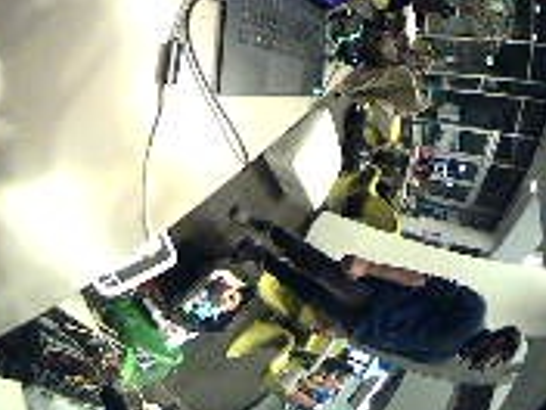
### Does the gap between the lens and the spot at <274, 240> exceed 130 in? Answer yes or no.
no

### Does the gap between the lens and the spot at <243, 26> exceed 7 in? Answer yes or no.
yes

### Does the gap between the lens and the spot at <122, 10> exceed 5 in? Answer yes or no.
yes

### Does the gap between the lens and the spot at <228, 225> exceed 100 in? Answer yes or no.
no

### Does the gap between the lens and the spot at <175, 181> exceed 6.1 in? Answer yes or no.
yes

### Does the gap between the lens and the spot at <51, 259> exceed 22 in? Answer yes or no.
no

